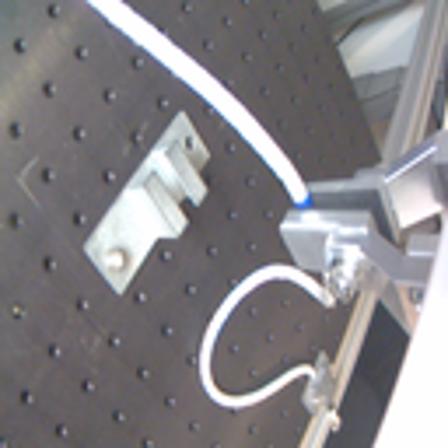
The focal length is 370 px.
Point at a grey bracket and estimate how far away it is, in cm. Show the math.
Pixel: (148, 211)
Endpoints: (128, 187), (185, 228)
Span in pixels = √((185 − 128)² + (228 − 187)²) = 70 px
Physical span ≈ 3.5 cm
Distance from the camera = focal length × physical span / span in pixels = 370 × 3.5 / 70 = 18.5 cm
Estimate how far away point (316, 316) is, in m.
0.31
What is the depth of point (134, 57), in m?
0.21
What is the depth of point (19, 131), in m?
0.17
